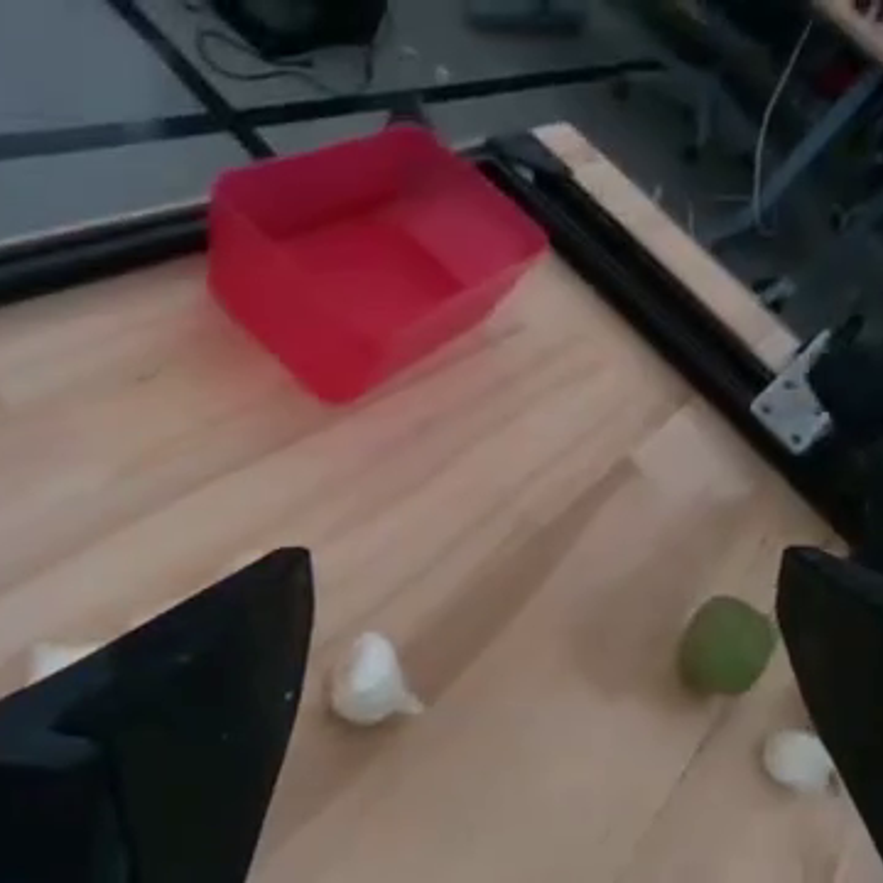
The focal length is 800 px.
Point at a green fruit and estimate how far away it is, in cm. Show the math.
Pixel: (729, 636)
Edge pixels: (727, 597), (727, 692)
Size in pixels = 692 - 597 = 95 px
Physical size ~ 5.0 cm
Depth = focal length * physical size / size in pixels = 800 * 5.0 / 95 = 42.1 cm
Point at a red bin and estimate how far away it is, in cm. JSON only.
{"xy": [374, 246], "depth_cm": 53.1}
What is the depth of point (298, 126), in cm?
207.9
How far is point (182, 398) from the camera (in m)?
0.396
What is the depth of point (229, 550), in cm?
35.9
